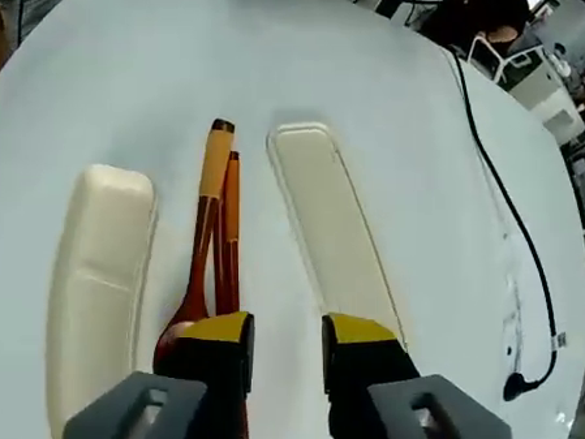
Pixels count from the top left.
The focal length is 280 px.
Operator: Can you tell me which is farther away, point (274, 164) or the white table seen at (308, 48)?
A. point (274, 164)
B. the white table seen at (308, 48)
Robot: B
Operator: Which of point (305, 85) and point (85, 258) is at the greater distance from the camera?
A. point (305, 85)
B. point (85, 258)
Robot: A
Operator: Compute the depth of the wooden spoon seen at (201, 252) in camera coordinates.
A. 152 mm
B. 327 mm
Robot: A
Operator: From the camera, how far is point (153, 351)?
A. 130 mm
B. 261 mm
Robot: A
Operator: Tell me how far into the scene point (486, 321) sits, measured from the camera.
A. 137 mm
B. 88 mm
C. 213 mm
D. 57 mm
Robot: C
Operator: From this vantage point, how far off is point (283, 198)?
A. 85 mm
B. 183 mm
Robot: B
